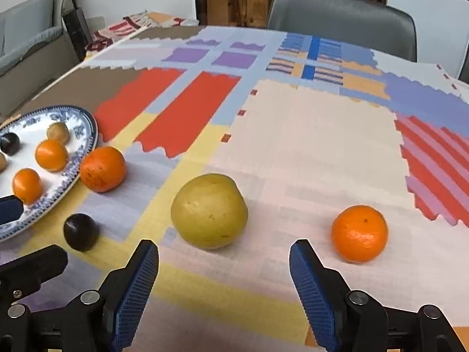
The small orange @ <26, 187> and the large yellow-green fruit @ <209, 209>: distance? -> 16.8 cm
Find the true width of the large yellow-green fruit @ <209, 209>. -> 4.5 cm
distance from camera to the large yellow-green fruit @ <209, 209>? -> 15.4 cm
